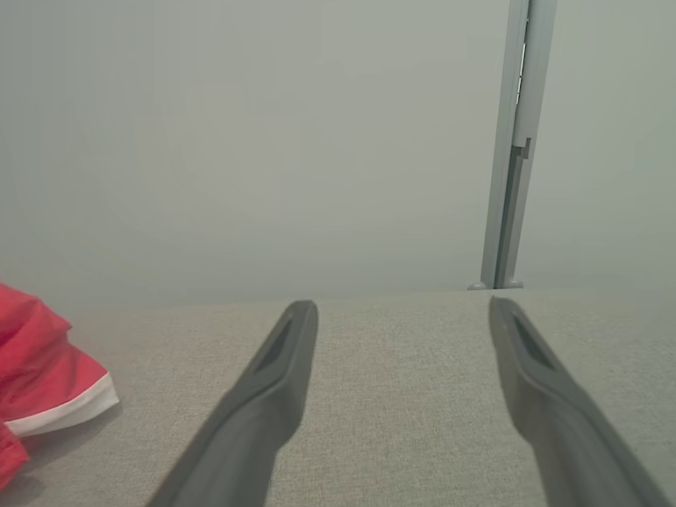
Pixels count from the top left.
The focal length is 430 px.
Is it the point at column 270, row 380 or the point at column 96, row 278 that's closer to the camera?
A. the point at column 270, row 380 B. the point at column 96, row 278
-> A. the point at column 270, row 380
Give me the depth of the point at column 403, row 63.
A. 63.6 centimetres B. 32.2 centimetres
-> A. 63.6 centimetres
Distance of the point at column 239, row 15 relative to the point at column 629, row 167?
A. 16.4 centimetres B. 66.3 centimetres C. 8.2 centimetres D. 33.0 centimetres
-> B. 66.3 centimetres
